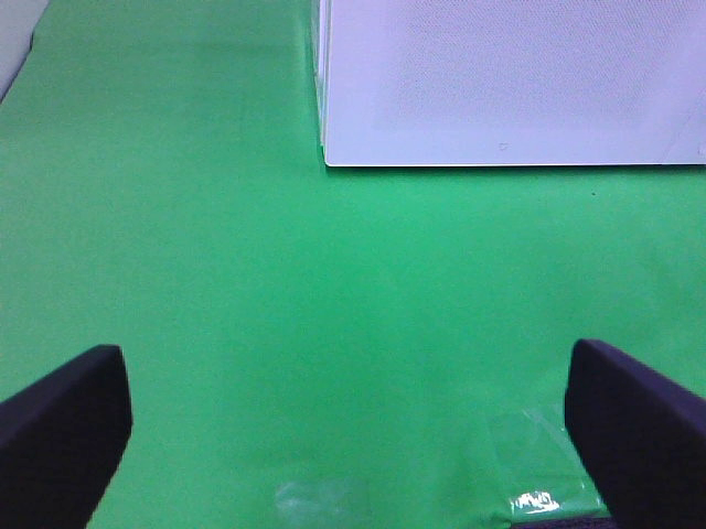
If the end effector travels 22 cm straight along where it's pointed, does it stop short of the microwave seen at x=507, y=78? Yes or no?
yes
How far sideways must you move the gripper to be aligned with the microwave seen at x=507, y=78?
right 13.2 cm
